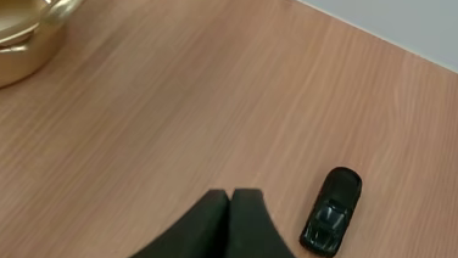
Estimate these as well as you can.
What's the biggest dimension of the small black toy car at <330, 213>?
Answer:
About 2.5 inches.
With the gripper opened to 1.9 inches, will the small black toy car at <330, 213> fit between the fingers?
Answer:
Yes.
